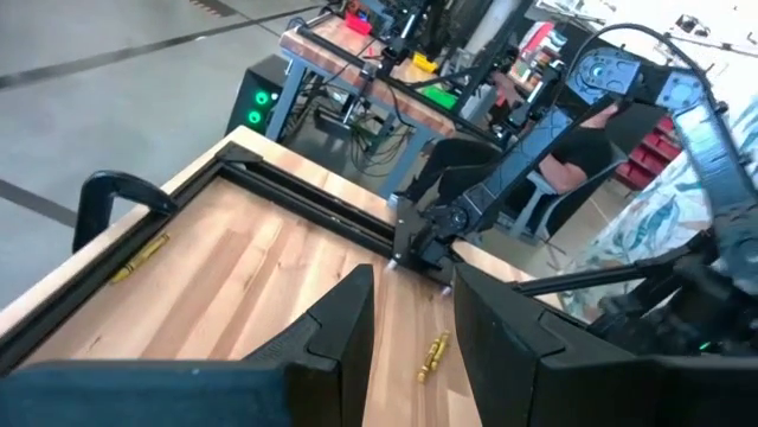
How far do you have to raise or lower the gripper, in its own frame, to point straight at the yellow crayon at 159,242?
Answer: 124 millimeters down.
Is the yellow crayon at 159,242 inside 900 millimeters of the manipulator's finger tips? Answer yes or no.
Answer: Yes.
